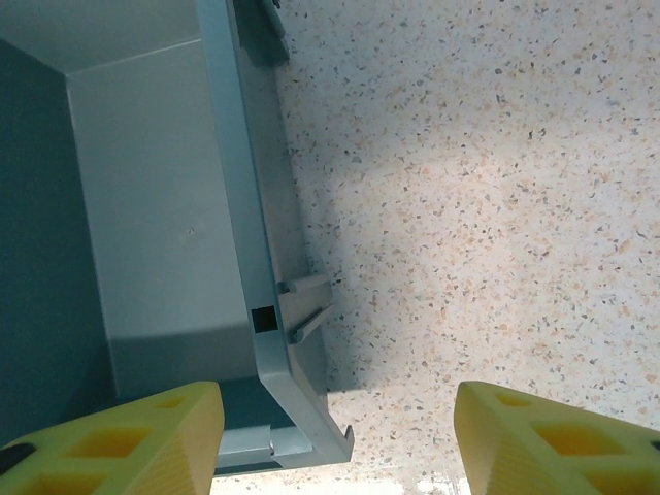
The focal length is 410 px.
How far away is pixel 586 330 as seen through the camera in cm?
21.1

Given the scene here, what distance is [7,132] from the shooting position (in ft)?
0.672

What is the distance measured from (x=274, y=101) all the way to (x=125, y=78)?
0.104m

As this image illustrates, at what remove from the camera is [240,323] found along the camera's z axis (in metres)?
0.234

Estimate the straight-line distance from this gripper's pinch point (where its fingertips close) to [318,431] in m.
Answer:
0.066

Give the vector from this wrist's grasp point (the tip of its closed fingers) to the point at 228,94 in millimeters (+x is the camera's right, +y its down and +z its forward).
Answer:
(-31, -80, 24)

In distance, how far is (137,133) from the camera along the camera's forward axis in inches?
9.61

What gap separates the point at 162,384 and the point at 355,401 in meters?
0.115

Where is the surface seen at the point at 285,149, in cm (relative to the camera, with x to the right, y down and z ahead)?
(-2.6, -5.7, 22.5)

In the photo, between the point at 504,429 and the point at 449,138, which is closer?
the point at 504,429

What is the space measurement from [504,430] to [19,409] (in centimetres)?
21.1

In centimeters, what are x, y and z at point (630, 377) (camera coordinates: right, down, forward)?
(15.6, 6.6, 20.8)

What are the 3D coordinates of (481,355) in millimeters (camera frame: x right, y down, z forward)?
(81, 56, 218)

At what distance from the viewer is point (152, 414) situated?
0.074 metres

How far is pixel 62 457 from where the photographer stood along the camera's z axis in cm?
6.0

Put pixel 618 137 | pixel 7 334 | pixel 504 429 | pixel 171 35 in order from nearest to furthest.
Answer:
pixel 504 429, pixel 7 334, pixel 618 137, pixel 171 35

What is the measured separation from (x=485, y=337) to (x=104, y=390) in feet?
0.718

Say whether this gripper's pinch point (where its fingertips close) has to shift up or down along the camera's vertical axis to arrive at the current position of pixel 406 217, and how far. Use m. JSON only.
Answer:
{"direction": "up", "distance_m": 0.054}

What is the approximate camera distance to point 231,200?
117 millimetres

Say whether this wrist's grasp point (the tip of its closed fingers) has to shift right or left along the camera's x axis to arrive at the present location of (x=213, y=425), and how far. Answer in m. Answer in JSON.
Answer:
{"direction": "left", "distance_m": 0.027}

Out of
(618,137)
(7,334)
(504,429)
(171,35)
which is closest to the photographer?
(504,429)

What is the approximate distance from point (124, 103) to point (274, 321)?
0.204 meters

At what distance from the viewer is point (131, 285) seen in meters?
0.243

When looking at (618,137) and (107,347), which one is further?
(107,347)

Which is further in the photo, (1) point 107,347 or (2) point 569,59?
(1) point 107,347

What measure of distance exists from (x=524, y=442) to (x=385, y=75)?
20.9cm

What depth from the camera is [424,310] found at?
222 millimetres
